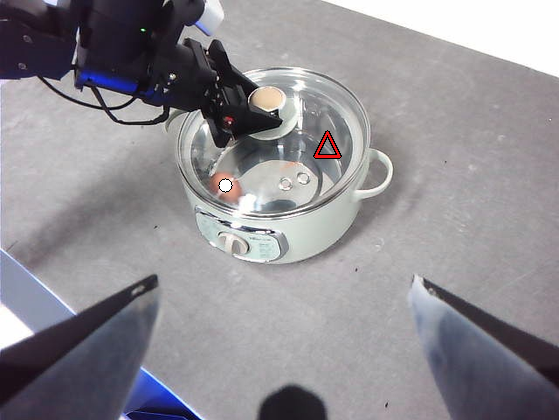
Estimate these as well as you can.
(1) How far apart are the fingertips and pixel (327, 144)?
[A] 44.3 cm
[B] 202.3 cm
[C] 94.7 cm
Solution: [A]
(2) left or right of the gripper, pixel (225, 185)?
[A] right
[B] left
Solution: [B]
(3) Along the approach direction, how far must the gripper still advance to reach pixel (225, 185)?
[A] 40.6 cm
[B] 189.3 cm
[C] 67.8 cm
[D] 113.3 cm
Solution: [A]
